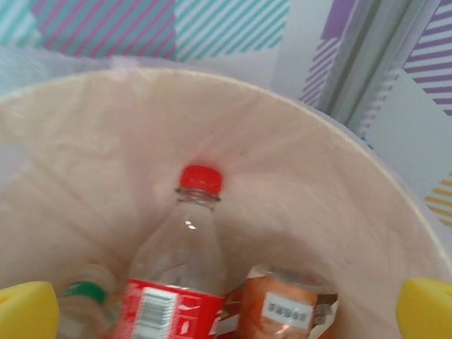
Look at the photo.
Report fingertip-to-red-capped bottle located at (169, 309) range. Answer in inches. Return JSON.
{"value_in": 5.1}
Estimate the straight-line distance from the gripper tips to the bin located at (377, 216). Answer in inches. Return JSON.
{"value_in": 4.8}
